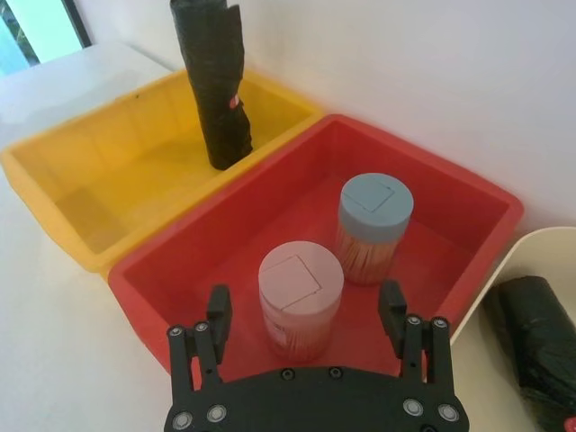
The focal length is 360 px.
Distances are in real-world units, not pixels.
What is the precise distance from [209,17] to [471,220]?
264mm

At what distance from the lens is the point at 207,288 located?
29.3 centimetres

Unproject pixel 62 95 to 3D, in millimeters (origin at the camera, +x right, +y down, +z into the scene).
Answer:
(-324, -171, 499)

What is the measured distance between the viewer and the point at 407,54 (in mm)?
284

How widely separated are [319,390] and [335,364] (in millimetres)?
161

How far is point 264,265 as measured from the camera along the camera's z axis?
21.1 centimetres

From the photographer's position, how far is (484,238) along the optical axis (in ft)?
0.951

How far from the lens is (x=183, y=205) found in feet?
0.857

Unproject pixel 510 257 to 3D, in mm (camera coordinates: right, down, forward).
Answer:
(150, 28, 238)

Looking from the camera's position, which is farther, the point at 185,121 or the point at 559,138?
the point at 185,121

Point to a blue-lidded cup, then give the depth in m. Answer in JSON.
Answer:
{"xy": [374, 226], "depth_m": 0.229}

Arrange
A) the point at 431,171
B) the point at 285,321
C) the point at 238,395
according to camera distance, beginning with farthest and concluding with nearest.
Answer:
the point at 431,171 → the point at 285,321 → the point at 238,395

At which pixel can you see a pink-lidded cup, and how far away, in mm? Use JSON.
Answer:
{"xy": [301, 296], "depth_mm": 198}

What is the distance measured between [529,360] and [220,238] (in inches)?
8.99

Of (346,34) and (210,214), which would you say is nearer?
(210,214)

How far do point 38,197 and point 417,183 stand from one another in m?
0.314

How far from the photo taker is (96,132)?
355 mm

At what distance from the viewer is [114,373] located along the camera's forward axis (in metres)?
0.262

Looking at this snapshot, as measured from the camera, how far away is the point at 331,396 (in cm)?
10.5
